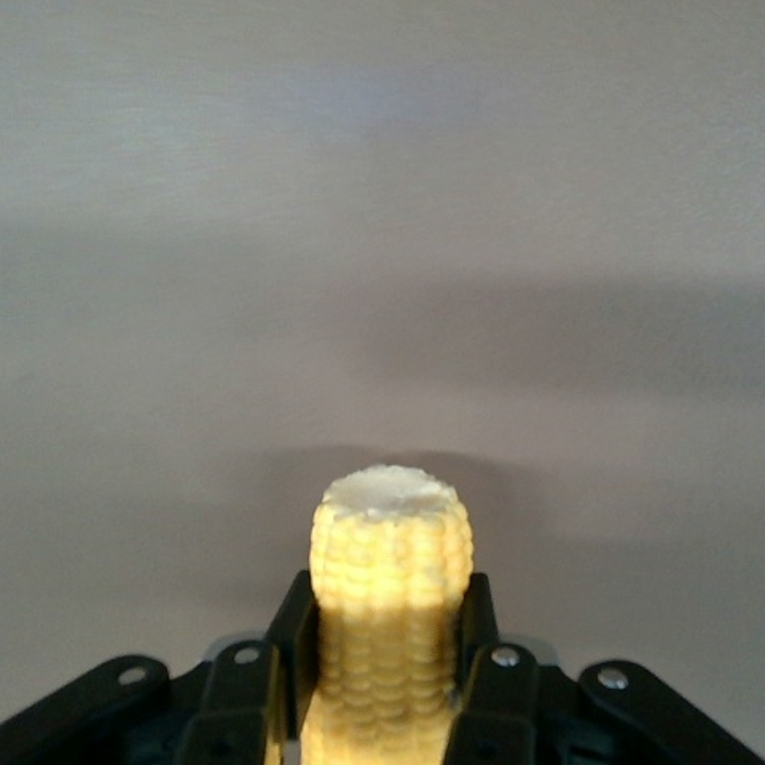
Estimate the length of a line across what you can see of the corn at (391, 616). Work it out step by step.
Physical size ~ 3.1 cm
Opposite edges: (319, 613), (456, 619)
Size in the image = sqrt((456 - 319)**2 + (619 - 613)**2) = 137 px
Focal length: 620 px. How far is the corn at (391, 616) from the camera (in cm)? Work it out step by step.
Depth = focal length * physical size / size in the image = 620 * 3.1 / 137 = 14.0 cm
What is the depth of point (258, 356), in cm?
16.3
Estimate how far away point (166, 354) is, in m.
0.16
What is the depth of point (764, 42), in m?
0.14
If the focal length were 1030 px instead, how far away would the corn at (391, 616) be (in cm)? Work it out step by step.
Depth = focal length * physical size / size in the image = 1030 * 3.1 / 137 = 23.3 cm
